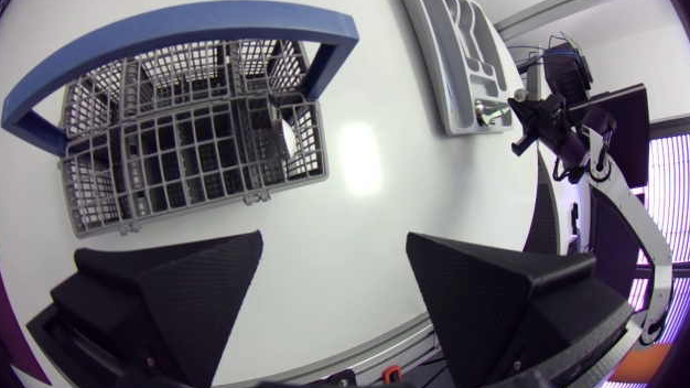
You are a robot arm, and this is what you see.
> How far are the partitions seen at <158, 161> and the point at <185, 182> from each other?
3.3 centimetres
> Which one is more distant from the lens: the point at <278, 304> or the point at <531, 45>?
The point at <531, 45>
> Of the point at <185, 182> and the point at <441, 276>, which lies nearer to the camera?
The point at <441, 276>
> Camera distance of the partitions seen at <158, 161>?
14.6 centimetres
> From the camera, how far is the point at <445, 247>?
7.9 centimetres
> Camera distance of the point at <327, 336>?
31.9 centimetres
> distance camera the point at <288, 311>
29.5 centimetres
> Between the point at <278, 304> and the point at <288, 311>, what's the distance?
1.7 centimetres
